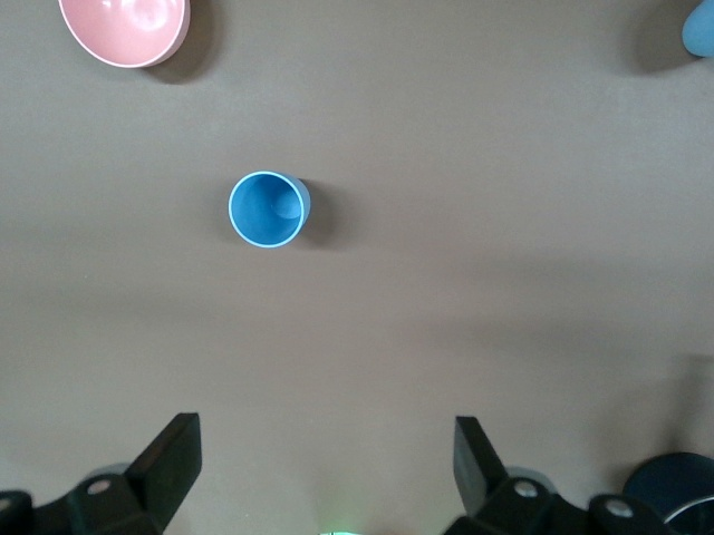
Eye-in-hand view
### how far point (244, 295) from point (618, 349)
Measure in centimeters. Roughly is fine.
50 centimeters

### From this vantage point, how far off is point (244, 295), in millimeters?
580 millimeters

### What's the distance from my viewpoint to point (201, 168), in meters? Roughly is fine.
0.54 meters

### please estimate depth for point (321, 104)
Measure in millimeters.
508 millimeters

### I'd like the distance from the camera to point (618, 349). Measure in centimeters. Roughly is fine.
57 centimeters

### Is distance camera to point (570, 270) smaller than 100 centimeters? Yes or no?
Yes

